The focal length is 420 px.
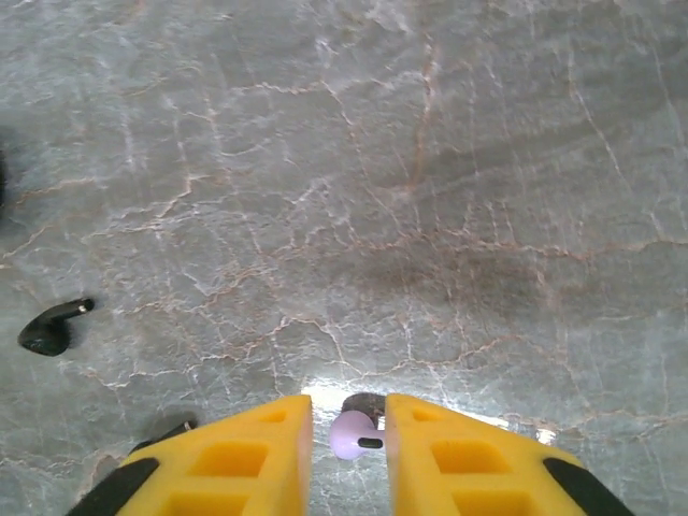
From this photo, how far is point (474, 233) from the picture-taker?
12.7 cm

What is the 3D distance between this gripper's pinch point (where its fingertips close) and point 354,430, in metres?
0.046

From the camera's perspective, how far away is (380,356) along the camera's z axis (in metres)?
0.139

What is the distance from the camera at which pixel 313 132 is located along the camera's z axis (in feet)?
0.440

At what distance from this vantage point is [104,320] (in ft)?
0.543

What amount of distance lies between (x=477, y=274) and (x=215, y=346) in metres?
0.096

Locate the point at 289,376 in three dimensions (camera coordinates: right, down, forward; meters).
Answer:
(-0.021, 0.043, 0.149)

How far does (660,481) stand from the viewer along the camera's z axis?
12.3 cm

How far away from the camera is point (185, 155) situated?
0.481ft

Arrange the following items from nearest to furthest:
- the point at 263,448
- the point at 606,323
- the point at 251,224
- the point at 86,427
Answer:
the point at 263,448, the point at 606,323, the point at 251,224, the point at 86,427

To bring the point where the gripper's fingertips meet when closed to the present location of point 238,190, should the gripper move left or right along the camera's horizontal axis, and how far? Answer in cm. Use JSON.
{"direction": "left", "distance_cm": 3.8}

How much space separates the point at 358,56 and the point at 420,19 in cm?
2.1

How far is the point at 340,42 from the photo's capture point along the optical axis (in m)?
0.128

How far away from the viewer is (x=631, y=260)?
0.117 metres

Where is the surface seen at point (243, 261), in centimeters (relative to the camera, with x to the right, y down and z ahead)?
(-3.7, 0.3, 14.7)

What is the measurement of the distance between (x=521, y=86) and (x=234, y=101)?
3.52 inches

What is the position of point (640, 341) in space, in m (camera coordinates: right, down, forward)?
(0.084, 0.025, 0.119)

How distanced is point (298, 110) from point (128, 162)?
0.223ft

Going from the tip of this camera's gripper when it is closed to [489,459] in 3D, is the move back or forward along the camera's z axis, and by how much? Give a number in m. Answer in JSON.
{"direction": "back", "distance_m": 0.024}

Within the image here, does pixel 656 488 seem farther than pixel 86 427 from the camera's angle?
No

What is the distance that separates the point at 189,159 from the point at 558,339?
134 mm

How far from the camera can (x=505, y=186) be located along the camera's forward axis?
0.402 feet

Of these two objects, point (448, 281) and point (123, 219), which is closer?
point (448, 281)

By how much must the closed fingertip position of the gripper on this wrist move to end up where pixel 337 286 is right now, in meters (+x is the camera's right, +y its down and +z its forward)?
(-0.004, -0.025, 0.046)

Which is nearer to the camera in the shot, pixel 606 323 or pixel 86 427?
pixel 606 323

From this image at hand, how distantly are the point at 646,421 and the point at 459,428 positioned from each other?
86 millimetres

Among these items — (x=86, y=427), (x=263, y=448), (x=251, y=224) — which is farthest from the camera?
(x=86, y=427)
